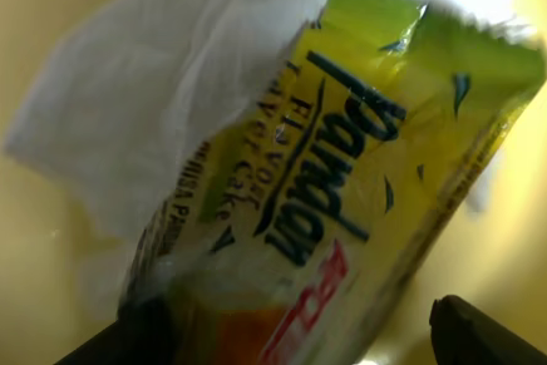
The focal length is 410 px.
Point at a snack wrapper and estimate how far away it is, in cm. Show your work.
Pixel: (294, 228)
Edge pixels: (218, 133), (418, 265)
Size in pixels = √((418 - 218)² + (265 - 133)²) = 240 px
Real size ≈ 4.7 cm
Depth = focal length × real size / size in pixels = 410 × 4.7 / 240 = 8.0 cm
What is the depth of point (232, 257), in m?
0.078
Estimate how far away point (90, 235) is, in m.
0.107
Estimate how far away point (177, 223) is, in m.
0.080
